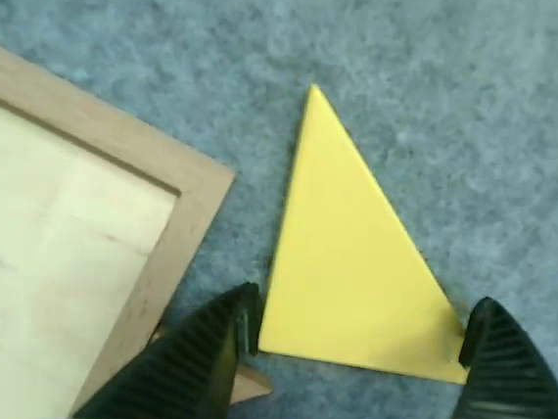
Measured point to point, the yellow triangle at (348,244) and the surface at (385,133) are 3.1 cm apart.
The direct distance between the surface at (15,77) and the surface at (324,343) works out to 9.5 cm.
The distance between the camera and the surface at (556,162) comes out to 11.8 cm.
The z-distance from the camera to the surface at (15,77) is 10.0 cm.
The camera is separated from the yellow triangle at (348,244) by 10.8 cm.
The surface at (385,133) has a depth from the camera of 11.4 cm.
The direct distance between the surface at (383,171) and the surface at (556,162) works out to 4.7 cm.
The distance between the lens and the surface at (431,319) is 11.3 cm.
